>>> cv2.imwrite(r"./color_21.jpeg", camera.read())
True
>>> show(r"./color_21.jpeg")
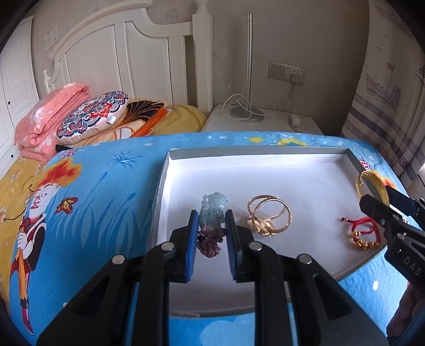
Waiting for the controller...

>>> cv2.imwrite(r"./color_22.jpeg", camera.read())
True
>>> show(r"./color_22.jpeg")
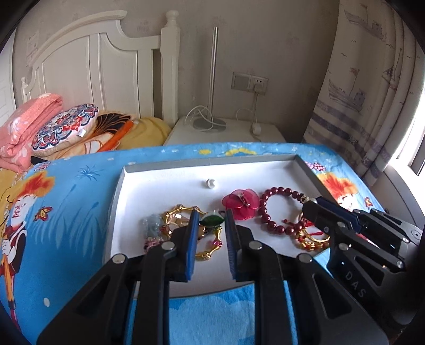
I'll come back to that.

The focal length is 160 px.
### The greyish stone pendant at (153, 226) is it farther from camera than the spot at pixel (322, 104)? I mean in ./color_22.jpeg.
no

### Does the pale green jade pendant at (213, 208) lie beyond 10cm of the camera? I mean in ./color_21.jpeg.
yes

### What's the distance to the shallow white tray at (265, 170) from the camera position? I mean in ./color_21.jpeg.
Approximately 19.8cm.

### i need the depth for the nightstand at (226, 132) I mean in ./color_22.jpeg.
The camera is 67.7cm from the nightstand at (226, 132).

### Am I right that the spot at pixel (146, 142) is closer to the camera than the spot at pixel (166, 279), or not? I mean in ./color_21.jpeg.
no

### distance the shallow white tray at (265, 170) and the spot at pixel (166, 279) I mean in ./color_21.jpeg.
They're about 17.3cm apart.

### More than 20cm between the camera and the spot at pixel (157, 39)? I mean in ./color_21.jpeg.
yes

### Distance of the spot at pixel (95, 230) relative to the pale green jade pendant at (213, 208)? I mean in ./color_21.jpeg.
Approximately 13.9cm.

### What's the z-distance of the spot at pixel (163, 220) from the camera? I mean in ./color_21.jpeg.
It's 14.4cm away.

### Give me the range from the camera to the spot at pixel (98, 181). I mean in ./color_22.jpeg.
Maybe 20.9cm.

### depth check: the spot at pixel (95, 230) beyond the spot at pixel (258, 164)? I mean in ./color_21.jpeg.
no

